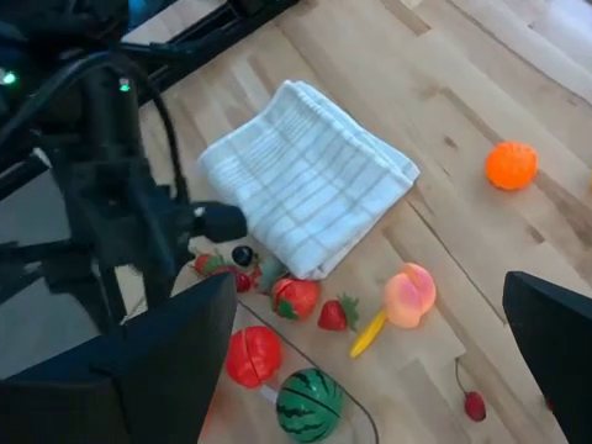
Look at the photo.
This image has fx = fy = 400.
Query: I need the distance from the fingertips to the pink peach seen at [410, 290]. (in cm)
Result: 28.4 centimetres
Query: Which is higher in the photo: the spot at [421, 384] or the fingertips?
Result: The fingertips
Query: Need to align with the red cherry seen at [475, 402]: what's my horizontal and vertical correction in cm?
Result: Right by 10.7 centimetres, down by 22.2 centimetres
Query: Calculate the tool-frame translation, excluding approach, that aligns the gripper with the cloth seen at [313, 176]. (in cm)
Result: Left by 4.6 centimetres, down by 6.5 centimetres
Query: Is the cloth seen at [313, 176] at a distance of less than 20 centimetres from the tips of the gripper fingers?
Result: Nope
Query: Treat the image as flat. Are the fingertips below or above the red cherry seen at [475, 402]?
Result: Above
